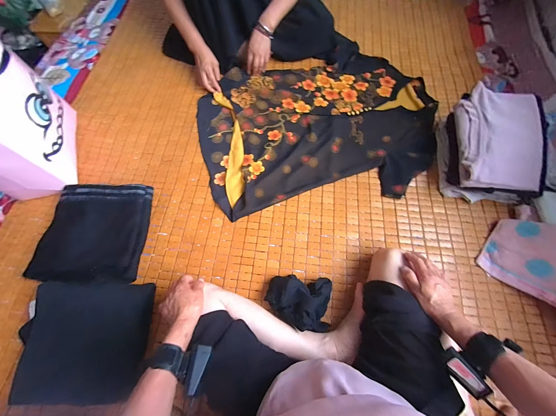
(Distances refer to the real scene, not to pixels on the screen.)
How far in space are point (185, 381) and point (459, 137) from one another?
0.846 meters

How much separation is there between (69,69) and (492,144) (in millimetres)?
1455

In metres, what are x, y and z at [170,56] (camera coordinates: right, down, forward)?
(-0.444, -0.622, 0.963)

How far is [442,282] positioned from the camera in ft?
1.514

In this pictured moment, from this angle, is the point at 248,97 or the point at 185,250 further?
the point at 248,97

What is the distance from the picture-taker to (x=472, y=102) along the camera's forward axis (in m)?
0.659

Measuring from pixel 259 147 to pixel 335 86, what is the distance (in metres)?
0.391

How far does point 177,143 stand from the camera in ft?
2.584

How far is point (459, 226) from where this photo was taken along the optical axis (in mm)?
658

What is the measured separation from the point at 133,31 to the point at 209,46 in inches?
18.59

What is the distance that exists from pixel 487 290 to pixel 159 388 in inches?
29.18

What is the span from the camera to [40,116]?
0.587 metres

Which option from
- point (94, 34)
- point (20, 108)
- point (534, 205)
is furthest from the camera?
point (94, 34)

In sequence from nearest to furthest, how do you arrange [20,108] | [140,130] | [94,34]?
[20,108] < [140,130] < [94,34]

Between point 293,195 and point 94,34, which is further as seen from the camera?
point 94,34

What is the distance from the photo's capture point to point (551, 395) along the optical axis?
297 millimetres

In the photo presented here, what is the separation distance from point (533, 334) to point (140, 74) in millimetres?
1456

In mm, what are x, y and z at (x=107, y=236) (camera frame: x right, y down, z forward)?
(-445, 74, 614)

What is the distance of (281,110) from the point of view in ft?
2.751

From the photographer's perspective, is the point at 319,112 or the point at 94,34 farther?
the point at 94,34

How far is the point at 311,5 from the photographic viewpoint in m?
0.847

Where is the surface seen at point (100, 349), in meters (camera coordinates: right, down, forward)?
(-0.412, 0.330, 0.544)

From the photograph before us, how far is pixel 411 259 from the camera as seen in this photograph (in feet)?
1.708
